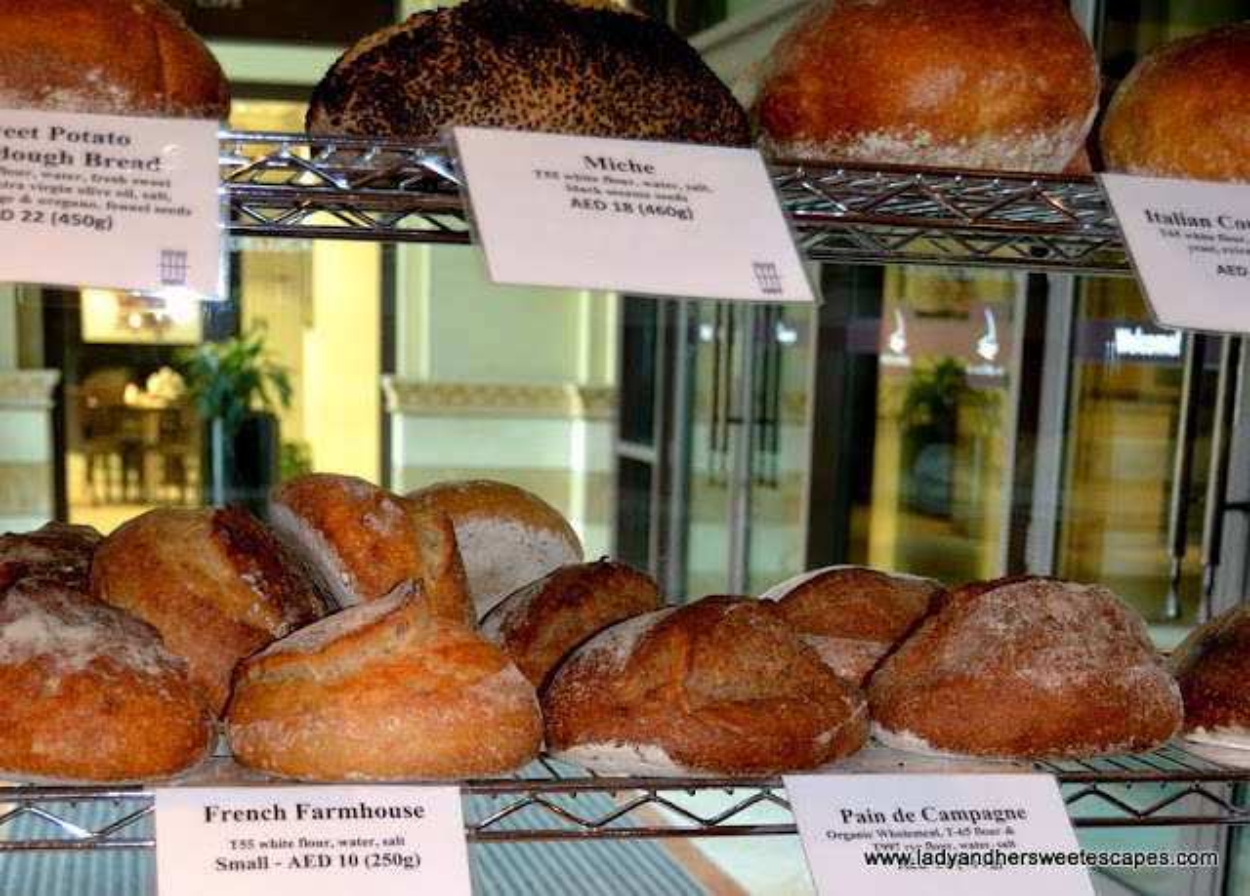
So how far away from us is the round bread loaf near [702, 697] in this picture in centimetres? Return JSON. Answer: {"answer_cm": 86.8}
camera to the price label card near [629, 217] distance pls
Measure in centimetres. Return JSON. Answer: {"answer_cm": 76.2}
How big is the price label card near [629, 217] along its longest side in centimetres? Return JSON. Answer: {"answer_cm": 13.1}
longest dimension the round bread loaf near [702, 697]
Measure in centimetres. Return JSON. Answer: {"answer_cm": 14.4}
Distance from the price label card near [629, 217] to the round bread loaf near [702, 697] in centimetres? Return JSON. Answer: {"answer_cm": 23.0}
